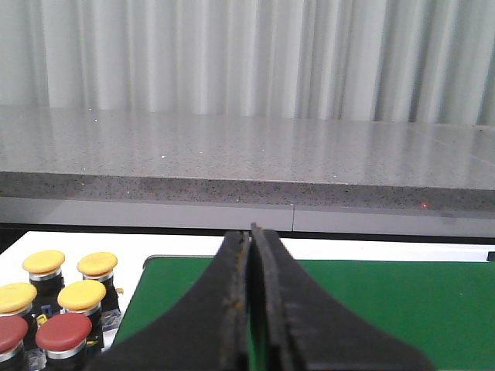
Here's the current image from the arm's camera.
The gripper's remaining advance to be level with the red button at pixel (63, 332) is 13 cm.
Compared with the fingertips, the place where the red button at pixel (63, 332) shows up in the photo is lower.
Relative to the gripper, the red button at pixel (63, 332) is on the left.
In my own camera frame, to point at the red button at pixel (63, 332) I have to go down.
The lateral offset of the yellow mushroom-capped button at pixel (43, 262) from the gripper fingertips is 20 cm left.
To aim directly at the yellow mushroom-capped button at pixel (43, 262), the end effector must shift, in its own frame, down.
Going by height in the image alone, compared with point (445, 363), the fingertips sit higher.
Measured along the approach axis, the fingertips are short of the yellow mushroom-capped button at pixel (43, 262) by 23 cm.
